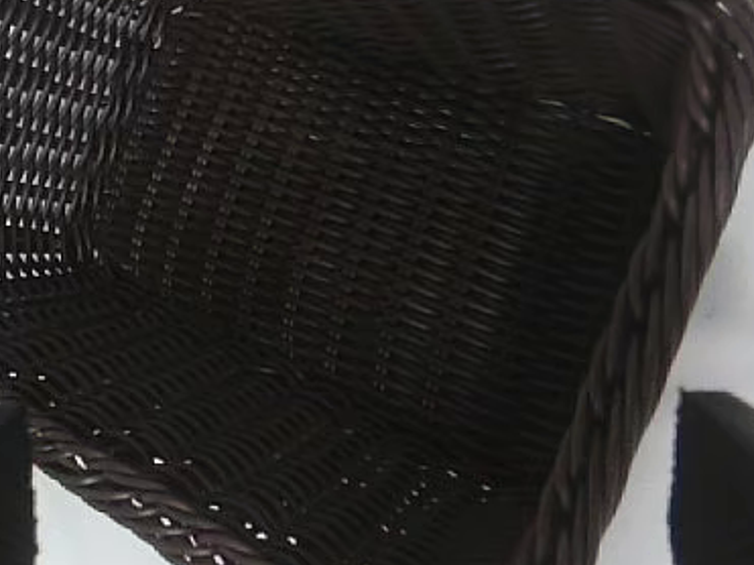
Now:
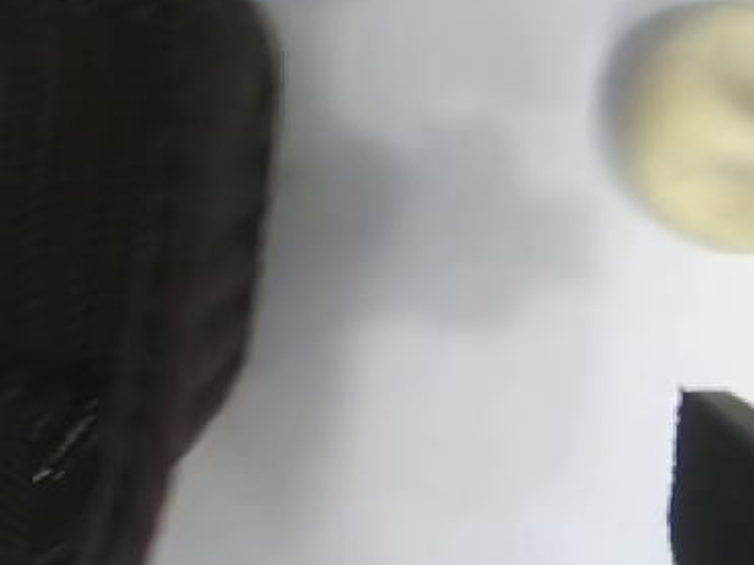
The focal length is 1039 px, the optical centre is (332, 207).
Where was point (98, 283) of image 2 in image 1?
[448, 347]
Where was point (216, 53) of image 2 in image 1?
[717, 177]
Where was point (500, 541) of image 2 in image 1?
out of view
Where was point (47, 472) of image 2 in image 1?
[392, 526]
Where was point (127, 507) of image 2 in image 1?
out of view
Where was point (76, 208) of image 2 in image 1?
[440, 269]
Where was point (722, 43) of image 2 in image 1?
out of view
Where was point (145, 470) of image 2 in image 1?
out of view
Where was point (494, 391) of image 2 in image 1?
out of view
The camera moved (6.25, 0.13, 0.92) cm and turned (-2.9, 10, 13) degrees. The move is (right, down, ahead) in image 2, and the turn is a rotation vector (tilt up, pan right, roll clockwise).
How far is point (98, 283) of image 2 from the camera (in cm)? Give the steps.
In image 1: (448, 347)
Lens distortion: small
With the camera's turn undone = (448, 347) rotated by (2.9, -10, -13) degrees = (290, 284)
Shift in x = 290 - 98 = 192 px
Pixels from centre = 290 - 332 = -42 px
Depth = (focal length × move right - pixels from centre × move ahead) / shift = (1039 × 6.25 - (-42) × 0.92) / 192 = (6493.75 - (-38.64)) / 192 = 6532.39 / 192 = 34.0 cm
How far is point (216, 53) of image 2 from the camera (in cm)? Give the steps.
In image 1: (717, 177)
Lens distortion: small
With the camera's turn undone = (717, 177) rotated by (2.9, -10, -13) degrees = (503, 65)
Shift in x = 503 - 216 = 287 px
Pixels from centre = 503 - 332 = 171 px
Depth = (focal length × move right - pixels from centre × move ahead) / shift = (1039 × 6.25 - 171 × 0.92) / 287 = (6493.75 - 157.32) / 287 = 6336.43 / 287 = 22.1 cm
